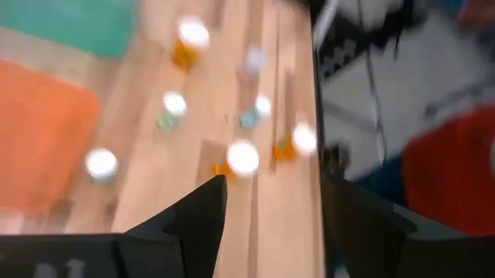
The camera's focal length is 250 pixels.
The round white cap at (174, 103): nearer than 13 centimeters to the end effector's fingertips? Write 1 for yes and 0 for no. 0
